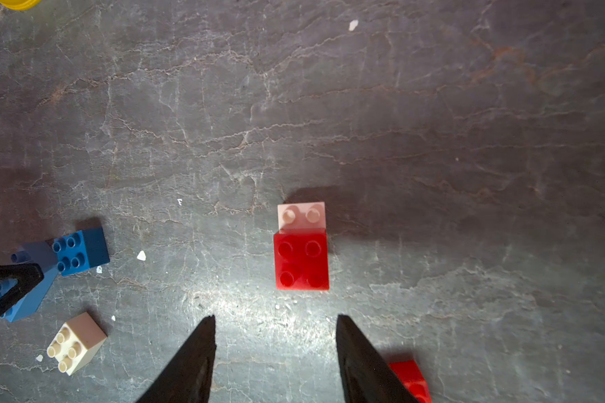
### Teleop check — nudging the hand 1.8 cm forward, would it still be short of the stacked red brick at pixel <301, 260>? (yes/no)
Yes.

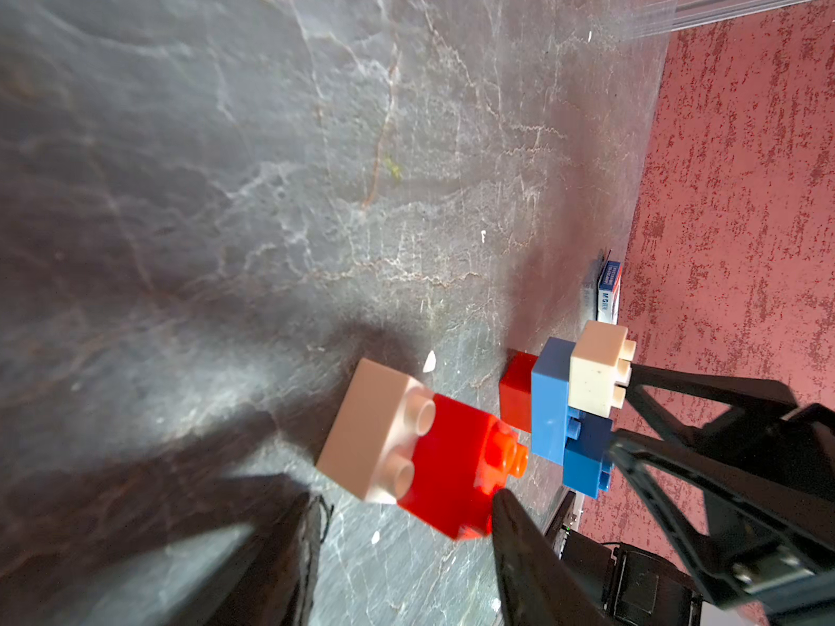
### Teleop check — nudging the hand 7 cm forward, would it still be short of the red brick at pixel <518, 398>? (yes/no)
Yes.

